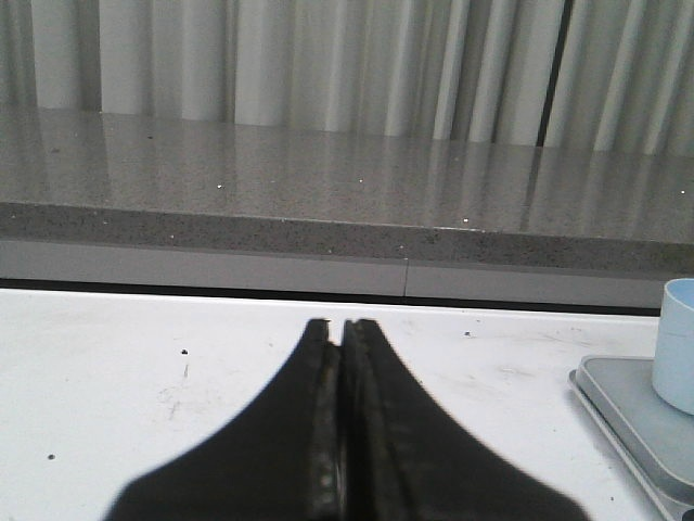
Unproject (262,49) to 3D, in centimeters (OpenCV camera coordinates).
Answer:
(-17.2, -37.8, 108.1)

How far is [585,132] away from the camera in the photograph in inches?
47.58

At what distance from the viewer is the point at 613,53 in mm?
1144

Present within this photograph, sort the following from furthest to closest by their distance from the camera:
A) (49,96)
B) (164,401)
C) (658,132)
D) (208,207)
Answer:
(658,132), (49,96), (208,207), (164,401)

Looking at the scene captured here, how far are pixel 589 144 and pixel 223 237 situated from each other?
95.8 centimetres

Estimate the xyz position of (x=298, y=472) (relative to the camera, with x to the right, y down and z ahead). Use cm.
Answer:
(-0.6, 2.7, 6.1)

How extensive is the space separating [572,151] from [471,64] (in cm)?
28.8

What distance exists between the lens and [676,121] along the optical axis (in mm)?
1223

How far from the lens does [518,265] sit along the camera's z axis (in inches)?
23.51

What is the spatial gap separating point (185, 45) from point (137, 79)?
4.84 inches

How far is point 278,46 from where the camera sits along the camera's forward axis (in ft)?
3.606

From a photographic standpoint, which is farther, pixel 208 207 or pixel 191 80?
pixel 191 80

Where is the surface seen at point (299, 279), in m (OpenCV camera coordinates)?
(-0.054, 0.049, 0.599)

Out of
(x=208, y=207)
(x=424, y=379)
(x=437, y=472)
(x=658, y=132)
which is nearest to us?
(x=437, y=472)

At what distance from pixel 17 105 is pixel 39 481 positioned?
3.298 ft

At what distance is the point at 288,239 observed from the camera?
22.65 inches

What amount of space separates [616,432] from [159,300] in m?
0.445

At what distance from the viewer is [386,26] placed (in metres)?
1.108

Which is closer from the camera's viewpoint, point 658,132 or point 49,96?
point 49,96

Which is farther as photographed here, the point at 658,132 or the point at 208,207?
the point at 658,132

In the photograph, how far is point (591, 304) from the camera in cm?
62.5

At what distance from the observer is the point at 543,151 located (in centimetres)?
112.6

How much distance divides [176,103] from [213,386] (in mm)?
843
